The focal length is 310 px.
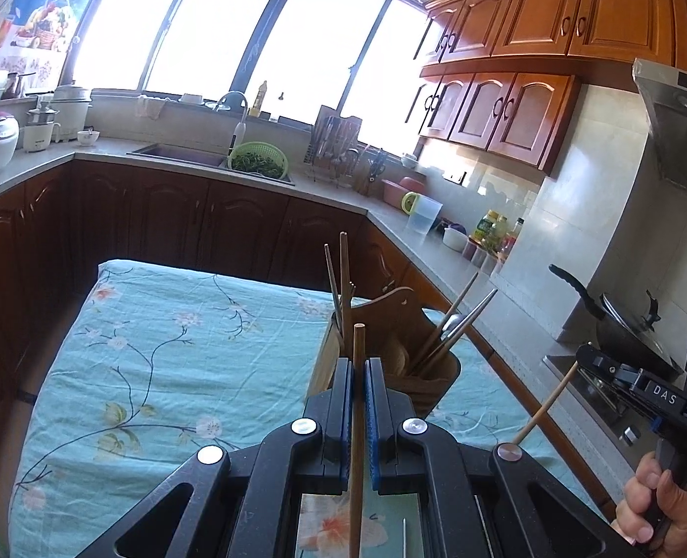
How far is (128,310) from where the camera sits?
379 mm

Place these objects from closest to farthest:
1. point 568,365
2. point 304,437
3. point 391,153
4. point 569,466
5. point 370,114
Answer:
1. point 304,437
2. point 569,466
3. point 568,365
4. point 370,114
5. point 391,153

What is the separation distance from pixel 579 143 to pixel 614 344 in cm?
67.8

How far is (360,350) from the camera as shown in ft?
0.408

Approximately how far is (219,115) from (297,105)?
19.64 inches

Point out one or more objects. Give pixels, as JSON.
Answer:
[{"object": "brown wooden chopstick", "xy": [356, 451]}]

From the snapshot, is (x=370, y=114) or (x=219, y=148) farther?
(x=370, y=114)

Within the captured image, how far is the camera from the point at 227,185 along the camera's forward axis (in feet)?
3.782

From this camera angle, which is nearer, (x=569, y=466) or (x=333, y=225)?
(x=569, y=466)

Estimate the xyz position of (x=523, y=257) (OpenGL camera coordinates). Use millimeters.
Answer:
(625, 80, -927)

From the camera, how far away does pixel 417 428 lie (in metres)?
0.075

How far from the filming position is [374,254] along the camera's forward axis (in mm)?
1252

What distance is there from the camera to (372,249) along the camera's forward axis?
1280 mm

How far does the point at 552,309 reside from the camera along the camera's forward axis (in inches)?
30.92

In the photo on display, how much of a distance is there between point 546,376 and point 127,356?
0.754 meters

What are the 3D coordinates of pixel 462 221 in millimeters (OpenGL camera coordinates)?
(644, 317, -1545)

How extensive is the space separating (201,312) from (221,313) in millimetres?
35

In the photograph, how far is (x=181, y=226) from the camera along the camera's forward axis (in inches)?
45.99
